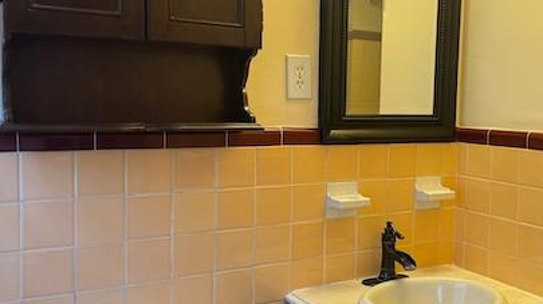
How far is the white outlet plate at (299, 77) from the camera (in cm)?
182.0
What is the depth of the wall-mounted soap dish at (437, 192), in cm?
208.0
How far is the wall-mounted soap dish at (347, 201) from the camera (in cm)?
190.6
